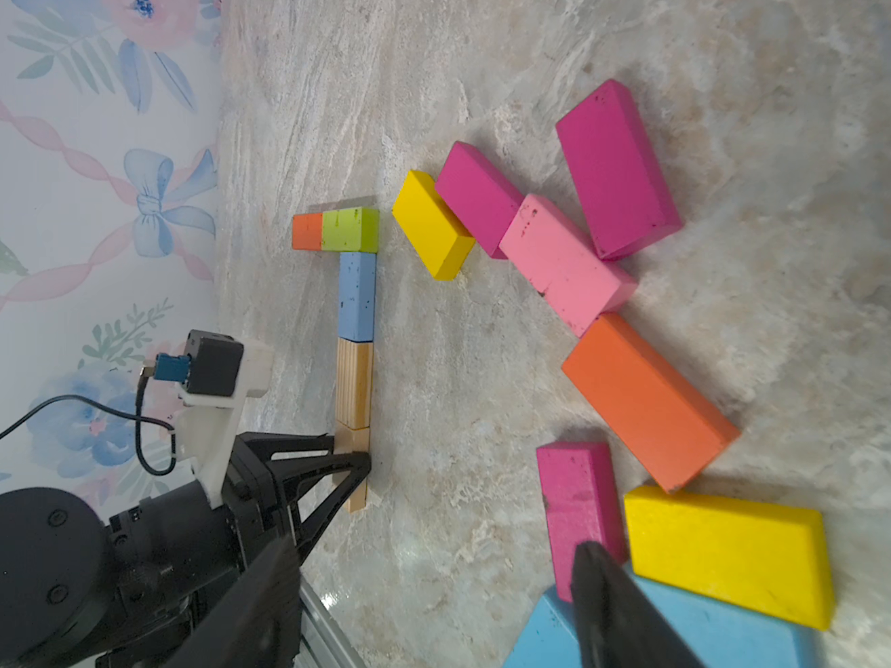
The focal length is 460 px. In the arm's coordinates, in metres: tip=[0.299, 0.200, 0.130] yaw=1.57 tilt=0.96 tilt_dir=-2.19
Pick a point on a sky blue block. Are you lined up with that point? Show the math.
Sky blue block: at (736, 654)
Spot straight below the gripper: (665, 467)
Error right in the picture ≈ 0.020 m
Error up in the picture ≈ -0.052 m
Picture right, in the arm's axes = (cos(yaw), sin(yaw)) = (cos(1.57), sin(1.57)) = (0.001, 1.000)
Picture up, in the arm's axes = (-sin(yaw), cos(yaw)) = (-1.000, 0.001)
Move = error right × picture right + error up × picture up = 0.020 × (0.001, 1.000) + (-0.052) × (-1.000, 0.001) = (0.052, 0.020) m
Goal = tip + move = (0.299, 0.200) + (0.052, 0.020) = (0.351, 0.220) m
Distance to move = √(0.052² + 0.020²) = 0.056 m
Lined up (within 0.02 m)? 0.056 ≥ 0.02, so no
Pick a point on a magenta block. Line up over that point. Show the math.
Magenta block: at (578, 507)
Spot straight below the gripper: (665, 467)
Error right in the picture ≈ -0.037 m
Error up in the picture ≈ -0.024 m
Picture right, in the arm's axes = (cos(yaw), sin(yaw)) = (cos(1.57), sin(1.57)) = (0.001, 1.000)
Picture up, in the arm's axes = (-sin(yaw), cos(yaw)) = (-1.000, 0.001)
Move = error right × picture right + error up × picture up = -0.037 × (0.001, 1.000) + (-0.024) × (-1.000, 0.001) = (0.024, -0.037) m
Goal = tip + move = (0.299, 0.200) + (0.024, -0.037) = (0.323, 0.163) m
Distance to move = √(0.024² + (-0.037)²) = 0.044 m
Already lined up (within 0.02 m)? 0.044 ≥ 0.02, so no
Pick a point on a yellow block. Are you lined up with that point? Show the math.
Yellow block: at (728, 553)
Spot straight below the gripper: (665, 467)
Error right in the picture ≈ 0.019 m
Error up in the picture ≈ -0.022 m
Picture right, in the arm's axes = (cos(yaw), sin(yaw)) = (cos(1.57), sin(1.57)) = (0.001, 1.000)
Picture up, in the arm's axes = (-sin(yaw), cos(yaw)) = (-1.000, 0.001)
Move = error right × picture right + error up × picture up = 0.019 × (0.001, 1.000) + (-0.022) × (-1.000, 0.001) = (0.022, 0.019) m
Goal = tip + move = (0.299, 0.200) + (0.022, 0.019) = (0.321, 0.219) m
Distance to move = √(0.022² + 0.019²) = 0.029 m
Lined up (within 0.02 m)? 0.029 ≥ 0.02, so no
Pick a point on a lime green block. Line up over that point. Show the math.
Lime green block: at (348, 230)
Spot straight below the gripper: (665, 467)
Error right in the picture ≈ -0.229 m
Error up in the picture ≈ 0.110 m
Picture right, in the arm's axes = (cos(yaw), sin(yaw)) = (cos(1.57), sin(1.57)) = (0.001, 1.000)
Picture up, in the arm's axes = (-sin(yaw), cos(yaw)) = (-1.000, 0.001)
Move = error right × picture right + error up × picture up = -0.229 × (0.001, 1.000) + 0.110 × (-1.000, 0.001) = (-0.110, -0.229) m
Goal = tip + move = (0.299, 0.200) + (-0.110, -0.229) = (0.189, -0.029) m
Distance to move = √((-0.110)² + (-0.229)²) = 0.254 m
Already lined up (within 0.02 m)? 0.254 ≥ 0.02, so no
